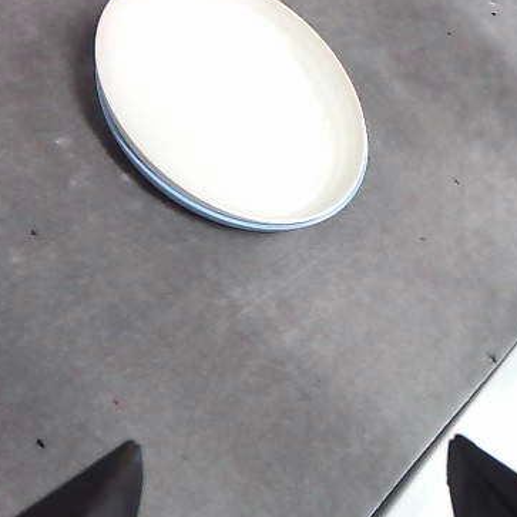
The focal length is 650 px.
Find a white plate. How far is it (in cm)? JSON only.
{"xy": [228, 93], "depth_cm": 49.1}
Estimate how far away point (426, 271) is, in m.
0.509
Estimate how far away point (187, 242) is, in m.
0.422
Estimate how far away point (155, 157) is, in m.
0.427
